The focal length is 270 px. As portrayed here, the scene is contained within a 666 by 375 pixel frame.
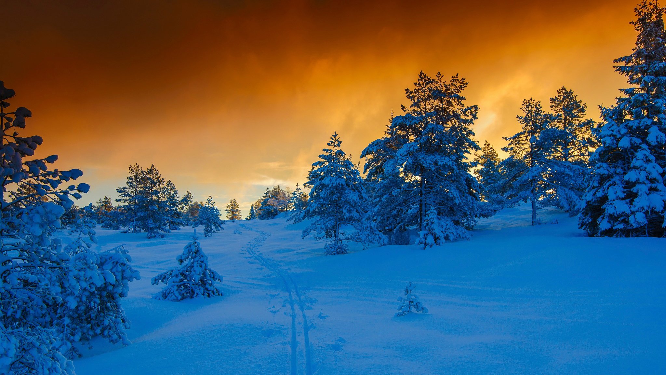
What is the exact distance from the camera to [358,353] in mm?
4406

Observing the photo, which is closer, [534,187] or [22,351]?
[22,351]

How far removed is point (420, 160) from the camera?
15328mm

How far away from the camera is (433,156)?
1552 centimetres

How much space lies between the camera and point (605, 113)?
12.3 m

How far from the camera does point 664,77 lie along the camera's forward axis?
1226 centimetres

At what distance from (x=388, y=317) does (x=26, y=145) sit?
6.64 metres

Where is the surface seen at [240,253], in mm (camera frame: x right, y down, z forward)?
(-6318, 4519, 18719)

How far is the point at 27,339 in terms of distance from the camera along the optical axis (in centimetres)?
258

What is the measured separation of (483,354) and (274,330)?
3.72m

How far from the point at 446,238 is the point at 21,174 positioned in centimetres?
1691

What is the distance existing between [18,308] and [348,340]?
4662 millimetres

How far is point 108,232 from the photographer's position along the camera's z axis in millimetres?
32219

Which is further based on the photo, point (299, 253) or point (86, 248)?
point (299, 253)

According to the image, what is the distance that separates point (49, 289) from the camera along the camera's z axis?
10.6 feet

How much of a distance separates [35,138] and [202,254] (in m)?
6.43

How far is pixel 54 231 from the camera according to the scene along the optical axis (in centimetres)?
360

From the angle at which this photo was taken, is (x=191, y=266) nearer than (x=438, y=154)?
Yes

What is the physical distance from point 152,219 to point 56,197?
107 ft

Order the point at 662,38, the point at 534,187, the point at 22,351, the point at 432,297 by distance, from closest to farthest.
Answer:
the point at 22,351, the point at 432,297, the point at 662,38, the point at 534,187

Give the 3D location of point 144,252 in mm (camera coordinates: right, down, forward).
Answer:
(-13384, 4585, 19469)

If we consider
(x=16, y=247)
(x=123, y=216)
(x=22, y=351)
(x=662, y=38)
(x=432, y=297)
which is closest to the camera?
(x=22, y=351)

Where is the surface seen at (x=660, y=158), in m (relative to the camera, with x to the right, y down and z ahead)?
(13.74, -1.22, 11.51)
